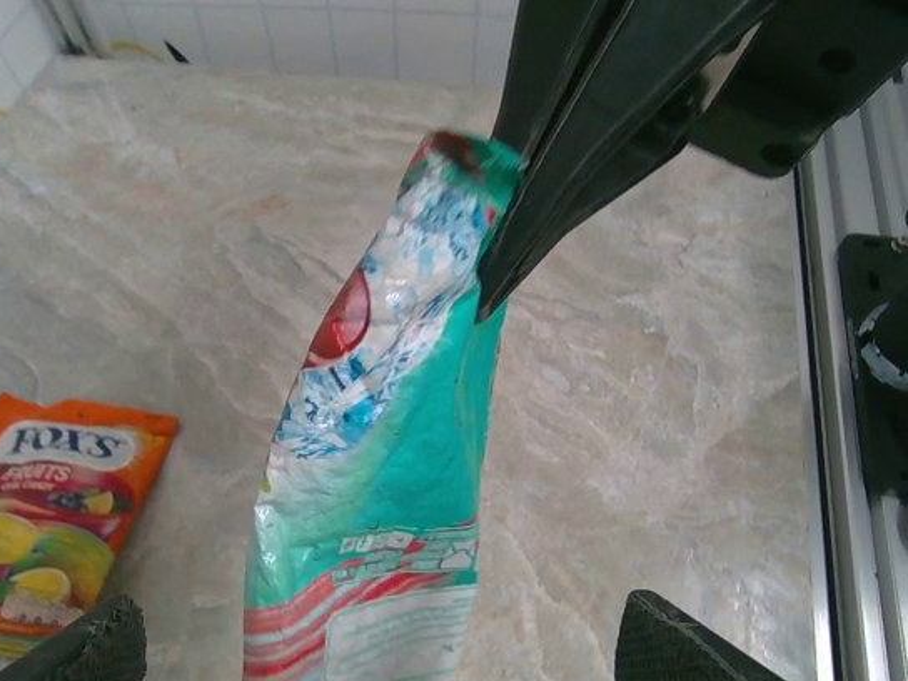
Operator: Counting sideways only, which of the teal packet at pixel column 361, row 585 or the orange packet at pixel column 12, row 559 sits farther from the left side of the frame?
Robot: the teal packet
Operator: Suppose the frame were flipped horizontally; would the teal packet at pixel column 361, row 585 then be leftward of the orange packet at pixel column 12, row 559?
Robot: yes
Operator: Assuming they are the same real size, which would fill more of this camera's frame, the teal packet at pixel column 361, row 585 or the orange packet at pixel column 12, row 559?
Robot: the teal packet
